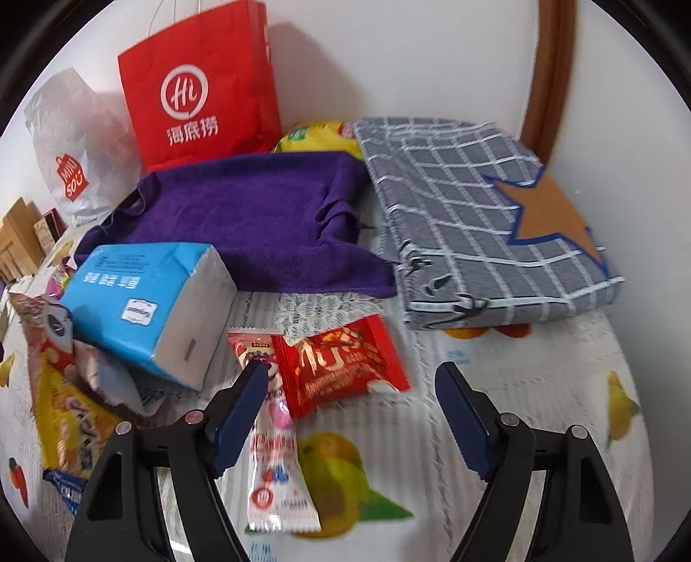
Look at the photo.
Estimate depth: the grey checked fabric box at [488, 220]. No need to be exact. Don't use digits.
Nine inches.
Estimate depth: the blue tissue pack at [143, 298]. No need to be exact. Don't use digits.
Five inches.
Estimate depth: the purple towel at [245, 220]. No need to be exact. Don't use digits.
Ten inches.
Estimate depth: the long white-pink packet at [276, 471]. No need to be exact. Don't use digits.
Four inches.
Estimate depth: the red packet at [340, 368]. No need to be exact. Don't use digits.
Five inches.
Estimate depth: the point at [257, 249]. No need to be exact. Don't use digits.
Seven inches.
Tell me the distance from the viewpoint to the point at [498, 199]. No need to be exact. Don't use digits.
Ten inches.
